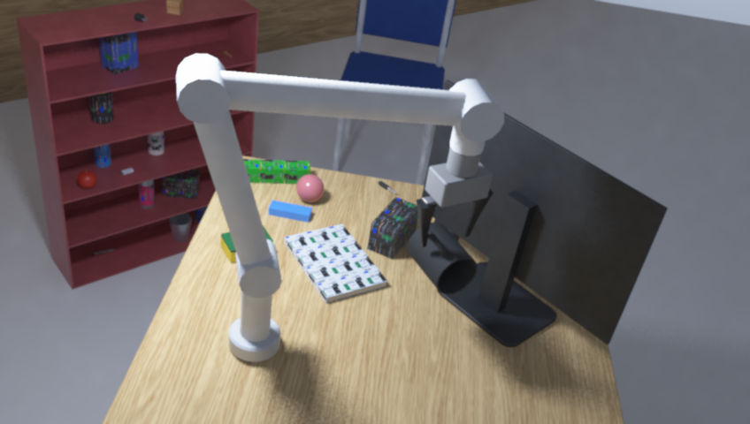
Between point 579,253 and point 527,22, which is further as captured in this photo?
point 527,22

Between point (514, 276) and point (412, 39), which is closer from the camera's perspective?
point (514, 276)

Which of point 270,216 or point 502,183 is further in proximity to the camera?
point 270,216

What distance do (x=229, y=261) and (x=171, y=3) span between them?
1.171 m

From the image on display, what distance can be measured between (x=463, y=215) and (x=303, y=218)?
382 millimetres

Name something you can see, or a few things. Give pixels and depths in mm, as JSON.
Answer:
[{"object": "box", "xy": [393, 228], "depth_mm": 1693}, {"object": "block", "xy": [290, 211], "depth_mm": 1787}]

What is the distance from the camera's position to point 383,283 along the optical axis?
1.638m

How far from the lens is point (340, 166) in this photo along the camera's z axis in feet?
11.847

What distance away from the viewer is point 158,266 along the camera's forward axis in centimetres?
289.4

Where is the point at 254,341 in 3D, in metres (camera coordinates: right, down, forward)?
(-0.221, 0.237, 1.423)

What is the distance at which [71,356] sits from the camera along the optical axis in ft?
8.183

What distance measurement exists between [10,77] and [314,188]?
247.1 centimetres

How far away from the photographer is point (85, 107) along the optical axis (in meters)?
2.607

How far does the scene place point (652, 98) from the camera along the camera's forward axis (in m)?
4.667

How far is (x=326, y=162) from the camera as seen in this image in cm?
362.0

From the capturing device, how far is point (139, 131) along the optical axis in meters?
2.585

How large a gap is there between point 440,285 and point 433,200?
18.8 centimetres

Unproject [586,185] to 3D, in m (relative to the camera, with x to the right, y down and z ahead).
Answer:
(0.374, -0.048, 1.369)
